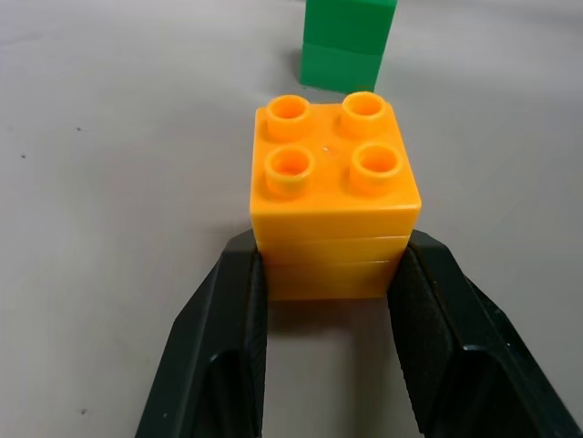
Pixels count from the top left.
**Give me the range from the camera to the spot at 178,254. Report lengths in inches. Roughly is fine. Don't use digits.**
Four inches.

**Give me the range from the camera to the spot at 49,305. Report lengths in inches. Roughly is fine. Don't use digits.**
Four inches.

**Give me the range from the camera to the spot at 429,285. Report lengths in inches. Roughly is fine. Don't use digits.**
Three inches.

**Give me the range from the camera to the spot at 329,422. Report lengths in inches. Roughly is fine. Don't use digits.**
Three inches.

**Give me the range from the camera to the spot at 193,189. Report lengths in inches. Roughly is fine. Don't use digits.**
Five inches.

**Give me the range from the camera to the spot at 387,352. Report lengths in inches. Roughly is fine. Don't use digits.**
Three inches.

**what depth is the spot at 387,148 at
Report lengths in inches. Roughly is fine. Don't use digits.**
Three inches.

